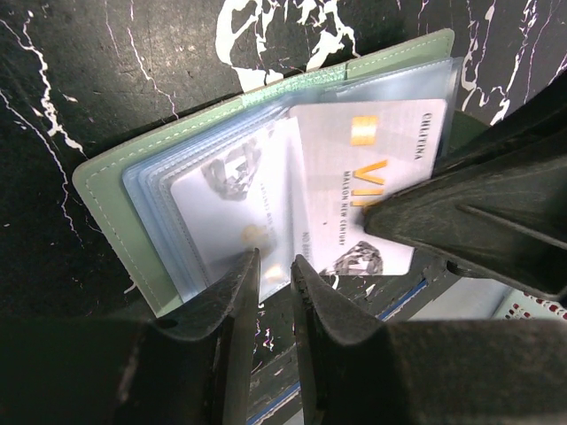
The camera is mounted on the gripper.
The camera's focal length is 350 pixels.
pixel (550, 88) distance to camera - 131 mm.
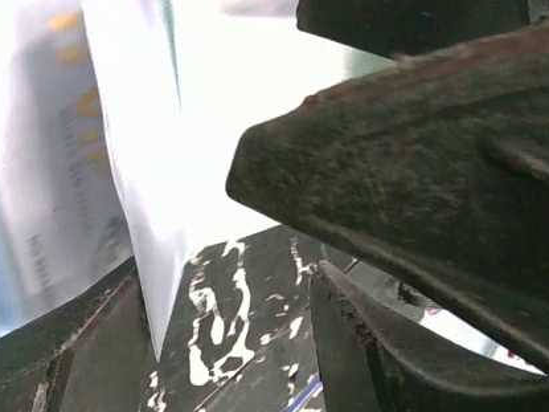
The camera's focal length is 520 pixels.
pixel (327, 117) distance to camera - 66 mm.
